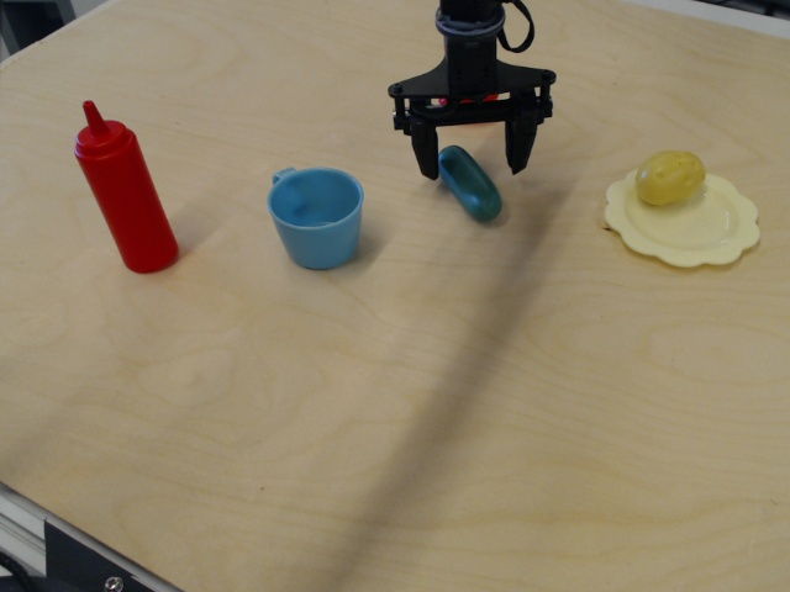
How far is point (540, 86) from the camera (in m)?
0.46
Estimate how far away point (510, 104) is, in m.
0.48
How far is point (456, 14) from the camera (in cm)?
42.3
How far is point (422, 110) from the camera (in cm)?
47.7
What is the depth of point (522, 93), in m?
0.47
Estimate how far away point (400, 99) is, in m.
0.47
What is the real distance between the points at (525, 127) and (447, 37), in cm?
8.3
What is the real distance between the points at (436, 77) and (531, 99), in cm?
6.2
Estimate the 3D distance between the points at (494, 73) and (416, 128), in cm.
6.0
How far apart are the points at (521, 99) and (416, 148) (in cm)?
7.3
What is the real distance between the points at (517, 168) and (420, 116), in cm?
7.9
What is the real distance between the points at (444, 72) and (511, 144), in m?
0.07
